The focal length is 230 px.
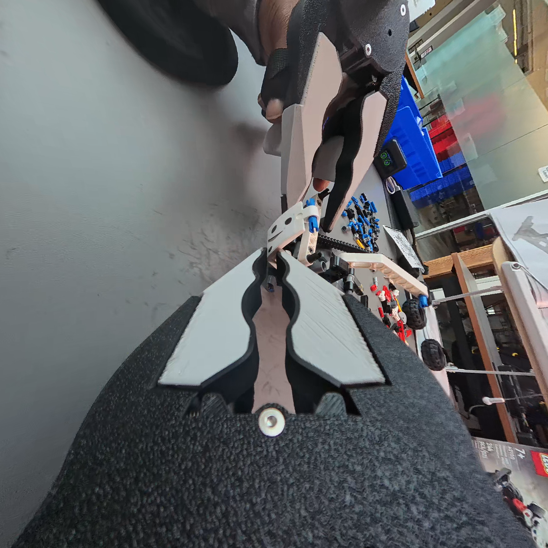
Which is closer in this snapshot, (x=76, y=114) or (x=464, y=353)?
(x=76, y=114)

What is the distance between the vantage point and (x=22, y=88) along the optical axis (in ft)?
0.385

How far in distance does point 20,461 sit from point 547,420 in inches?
110.73

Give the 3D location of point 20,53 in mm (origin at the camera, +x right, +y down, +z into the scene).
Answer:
(-133, -116, 121)

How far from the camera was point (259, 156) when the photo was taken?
0.244 metres

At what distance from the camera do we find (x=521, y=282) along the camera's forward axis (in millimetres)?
367

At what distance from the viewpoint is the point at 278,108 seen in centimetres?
16.1

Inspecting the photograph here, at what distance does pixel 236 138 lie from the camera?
22.6 cm

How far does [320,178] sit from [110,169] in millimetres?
153

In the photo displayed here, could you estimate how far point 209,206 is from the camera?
18.1cm

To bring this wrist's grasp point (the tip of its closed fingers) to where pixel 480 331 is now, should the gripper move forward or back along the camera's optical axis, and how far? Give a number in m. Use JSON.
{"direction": "forward", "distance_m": 1.182}

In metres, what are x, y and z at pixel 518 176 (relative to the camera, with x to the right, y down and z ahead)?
(3.456, -1.376, 3.246)

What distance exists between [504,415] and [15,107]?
188.4 cm

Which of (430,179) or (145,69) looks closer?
(145,69)

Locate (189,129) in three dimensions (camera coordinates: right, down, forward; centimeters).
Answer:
(-6.9, -11.8, 18.7)

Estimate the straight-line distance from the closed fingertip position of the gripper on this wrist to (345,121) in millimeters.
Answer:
115

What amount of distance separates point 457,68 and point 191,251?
6.397 m

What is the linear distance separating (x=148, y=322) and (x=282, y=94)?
0.171 m

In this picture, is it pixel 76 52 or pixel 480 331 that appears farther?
pixel 480 331

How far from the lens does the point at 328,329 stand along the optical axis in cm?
8.0

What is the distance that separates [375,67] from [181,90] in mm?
152

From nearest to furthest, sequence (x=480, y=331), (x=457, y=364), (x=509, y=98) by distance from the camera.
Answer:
(x=480, y=331), (x=457, y=364), (x=509, y=98)

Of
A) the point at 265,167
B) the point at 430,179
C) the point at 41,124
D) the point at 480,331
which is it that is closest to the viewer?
the point at 41,124

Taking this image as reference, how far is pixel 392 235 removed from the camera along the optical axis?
47.2cm

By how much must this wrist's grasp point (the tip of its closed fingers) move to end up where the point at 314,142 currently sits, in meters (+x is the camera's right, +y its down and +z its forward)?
(0.026, -0.068, -0.008)

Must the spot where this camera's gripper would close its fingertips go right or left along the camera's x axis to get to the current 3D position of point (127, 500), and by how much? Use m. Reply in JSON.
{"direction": "left", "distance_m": 0.026}

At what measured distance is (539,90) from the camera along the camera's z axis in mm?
3374
